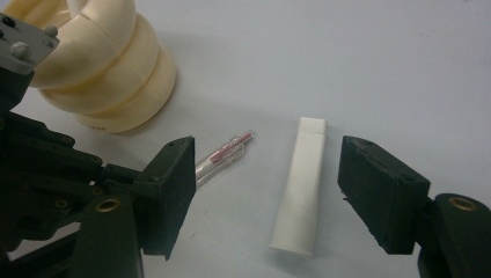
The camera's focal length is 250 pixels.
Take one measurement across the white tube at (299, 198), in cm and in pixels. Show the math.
True size ≈ 8.6 cm
Edges: (290, 252), (315, 118)
Apparent size = √((315 - 290)² + (252 - 118)²) = 136 px
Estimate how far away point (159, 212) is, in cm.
6.8
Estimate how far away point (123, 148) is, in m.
0.22
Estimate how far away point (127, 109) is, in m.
0.20
